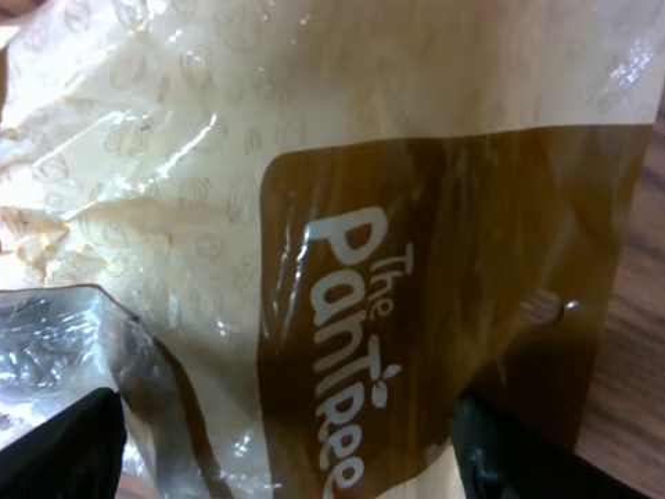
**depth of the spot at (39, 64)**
Its depth is about 8.5 centimetres.

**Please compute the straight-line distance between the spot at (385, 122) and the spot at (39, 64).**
~7.1 centimetres

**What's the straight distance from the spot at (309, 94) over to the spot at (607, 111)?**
4.8 centimetres

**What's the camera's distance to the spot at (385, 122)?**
The spot at (385, 122) sits about 7.8 centimetres away.

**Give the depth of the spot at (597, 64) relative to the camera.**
Depth: 7.3 centimetres.

